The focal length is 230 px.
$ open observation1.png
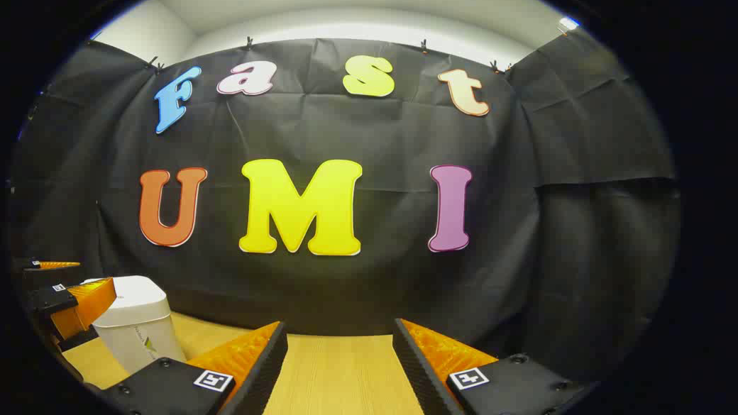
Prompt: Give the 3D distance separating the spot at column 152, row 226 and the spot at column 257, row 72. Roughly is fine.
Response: 80 centimeters

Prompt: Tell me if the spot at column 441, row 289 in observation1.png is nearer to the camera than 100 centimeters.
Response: yep

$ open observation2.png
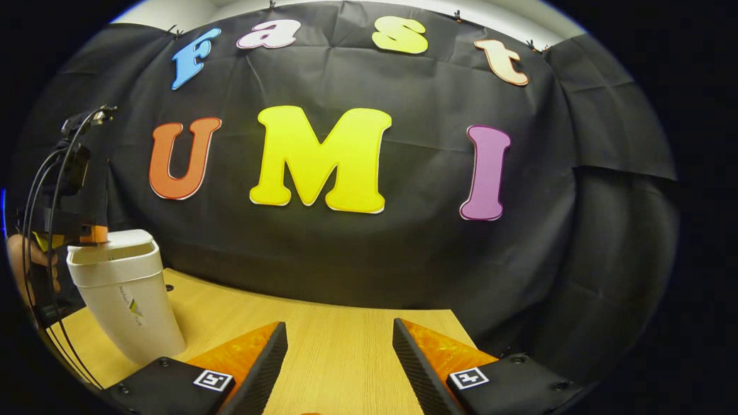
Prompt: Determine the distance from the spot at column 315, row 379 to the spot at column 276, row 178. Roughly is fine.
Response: 54 centimeters

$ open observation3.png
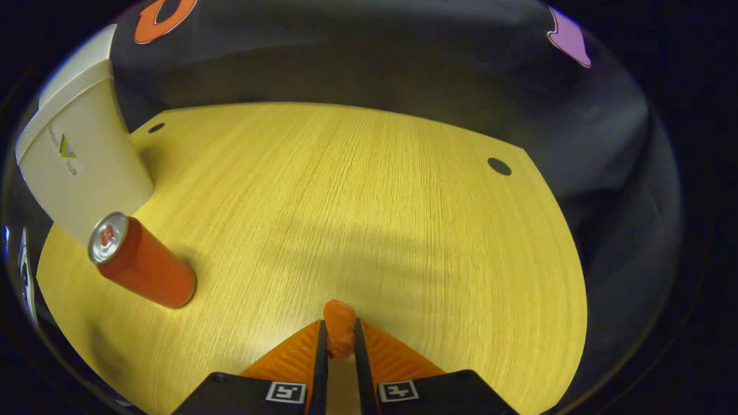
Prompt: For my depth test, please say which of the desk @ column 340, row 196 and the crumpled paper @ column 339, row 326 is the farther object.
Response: the desk

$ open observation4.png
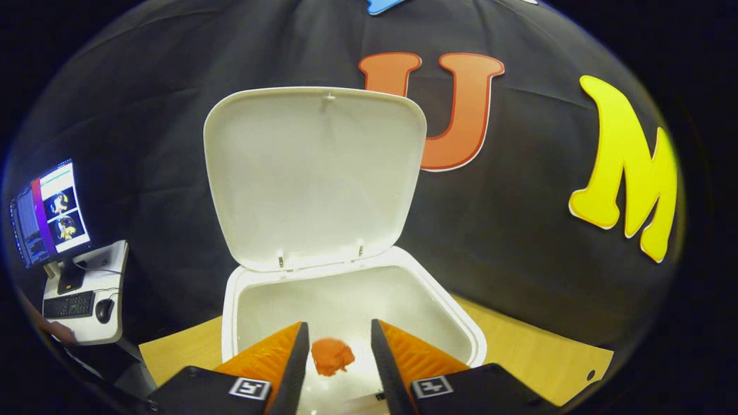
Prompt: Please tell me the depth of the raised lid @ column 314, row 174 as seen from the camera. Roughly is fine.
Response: 18 centimeters

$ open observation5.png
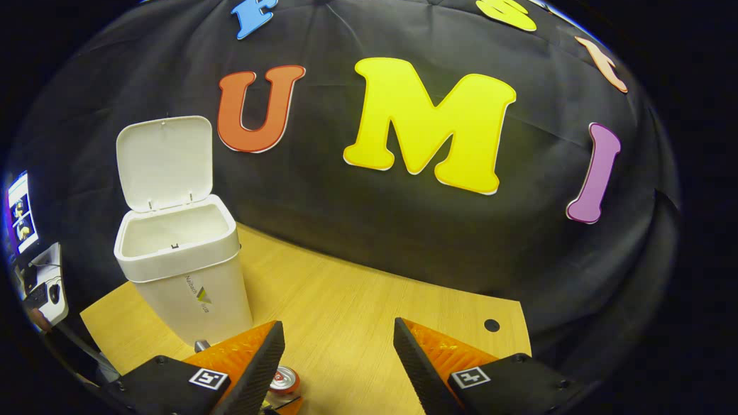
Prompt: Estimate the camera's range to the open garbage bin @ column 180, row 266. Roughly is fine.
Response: 21 centimeters

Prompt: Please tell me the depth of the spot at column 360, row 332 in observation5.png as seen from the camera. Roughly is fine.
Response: 42 centimeters

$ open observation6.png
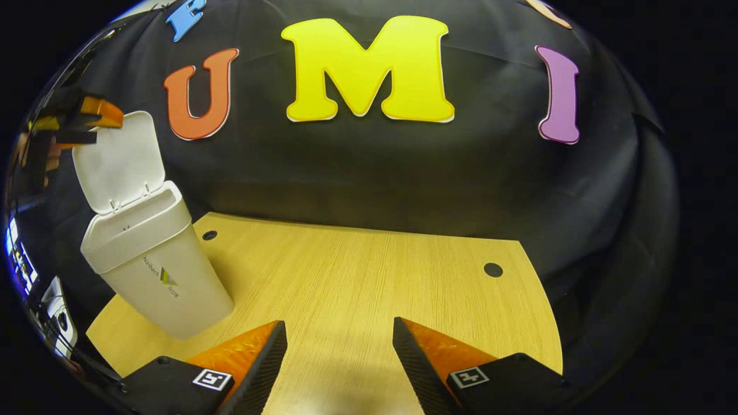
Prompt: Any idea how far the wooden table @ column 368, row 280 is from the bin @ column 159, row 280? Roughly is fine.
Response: 40 centimeters

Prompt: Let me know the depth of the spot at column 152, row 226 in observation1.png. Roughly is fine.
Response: 52 centimeters

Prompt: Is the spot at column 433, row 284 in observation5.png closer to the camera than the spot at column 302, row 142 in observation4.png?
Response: nope

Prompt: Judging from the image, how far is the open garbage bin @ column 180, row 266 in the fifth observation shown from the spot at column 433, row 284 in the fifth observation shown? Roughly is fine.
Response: 62 centimeters

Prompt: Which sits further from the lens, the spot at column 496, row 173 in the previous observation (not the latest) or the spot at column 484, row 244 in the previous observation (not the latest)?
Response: the spot at column 484, row 244 in the previous observation (not the latest)

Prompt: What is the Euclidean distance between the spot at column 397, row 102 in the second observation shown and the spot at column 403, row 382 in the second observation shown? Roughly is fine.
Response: 76 centimeters

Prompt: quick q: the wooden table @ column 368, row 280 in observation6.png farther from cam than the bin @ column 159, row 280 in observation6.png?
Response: yep

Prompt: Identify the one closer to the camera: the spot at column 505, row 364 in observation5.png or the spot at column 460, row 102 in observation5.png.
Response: the spot at column 505, row 364 in observation5.png

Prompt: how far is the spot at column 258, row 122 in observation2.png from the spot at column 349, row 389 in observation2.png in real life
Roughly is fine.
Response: 75 centimeters

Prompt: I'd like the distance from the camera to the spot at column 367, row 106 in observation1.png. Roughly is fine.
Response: 75 centimeters

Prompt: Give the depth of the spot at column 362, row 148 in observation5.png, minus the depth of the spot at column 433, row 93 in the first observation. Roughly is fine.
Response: -31 centimeters

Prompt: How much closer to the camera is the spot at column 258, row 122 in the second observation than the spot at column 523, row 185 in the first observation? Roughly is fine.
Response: 20 centimeters

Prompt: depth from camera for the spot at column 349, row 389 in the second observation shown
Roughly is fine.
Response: 30 centimeters

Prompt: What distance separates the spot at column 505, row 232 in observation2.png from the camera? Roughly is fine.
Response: 59 centimeters

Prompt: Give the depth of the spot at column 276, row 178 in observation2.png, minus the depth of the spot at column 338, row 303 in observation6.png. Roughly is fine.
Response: 15 centimeters

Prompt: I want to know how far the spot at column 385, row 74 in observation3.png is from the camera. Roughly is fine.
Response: 37 centimeters

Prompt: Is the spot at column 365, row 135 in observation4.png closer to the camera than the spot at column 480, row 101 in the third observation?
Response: yep

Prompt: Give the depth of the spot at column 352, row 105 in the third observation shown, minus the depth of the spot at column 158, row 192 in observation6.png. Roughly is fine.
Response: 15 centimeters

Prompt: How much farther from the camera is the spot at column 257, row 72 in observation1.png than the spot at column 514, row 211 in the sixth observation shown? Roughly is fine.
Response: 18 centimeters

